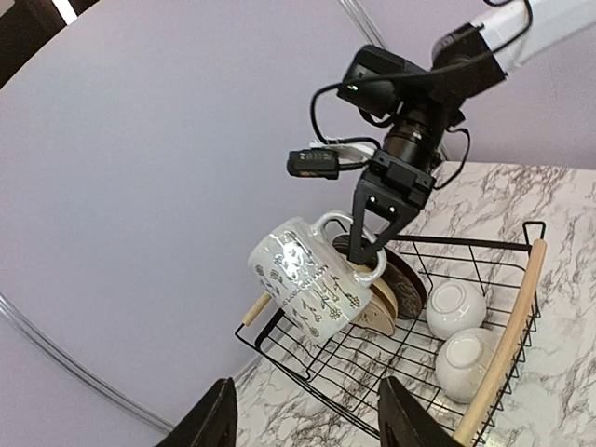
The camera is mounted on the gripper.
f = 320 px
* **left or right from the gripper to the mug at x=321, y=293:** right
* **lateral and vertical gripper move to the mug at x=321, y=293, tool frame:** right 1.5 cm and down 9.0 cm
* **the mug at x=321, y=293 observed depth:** 29.8 cm
